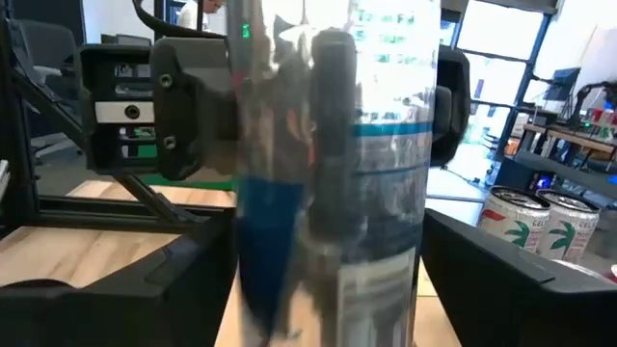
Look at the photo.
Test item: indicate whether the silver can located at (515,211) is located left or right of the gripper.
Right
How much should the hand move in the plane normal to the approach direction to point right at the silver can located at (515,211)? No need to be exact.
Right 19 cm, down 9 cm
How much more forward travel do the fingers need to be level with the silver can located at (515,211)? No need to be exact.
17 cm
